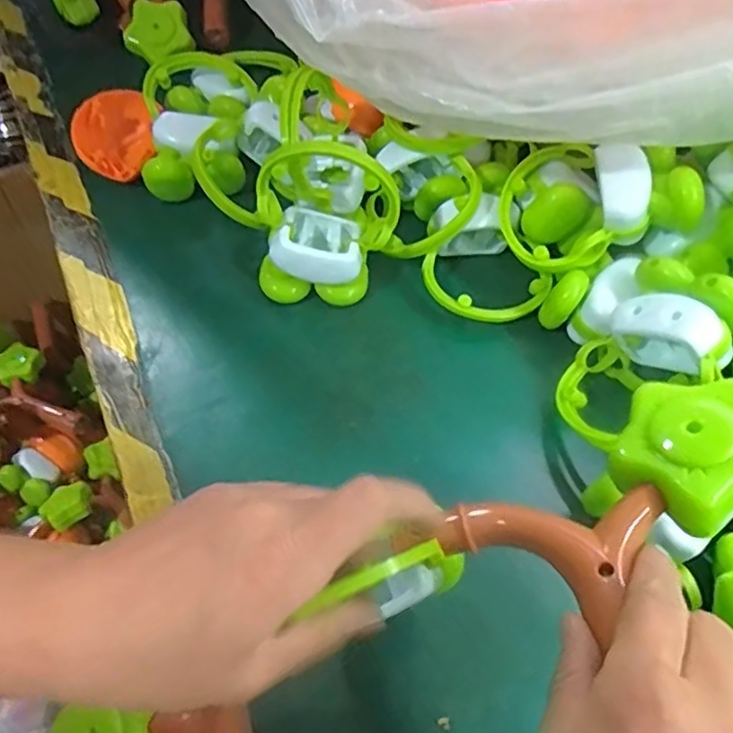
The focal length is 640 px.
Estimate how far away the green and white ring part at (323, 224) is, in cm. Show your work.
Opposite edges: (331, 140), (331, 305)
Actual size ≈ 12.1 cm
Apparent size = 305 - 140 = 165 px
Distance = focal length × actual size / apparent size = 640 × 12.1 / 165 = 46.9 cm
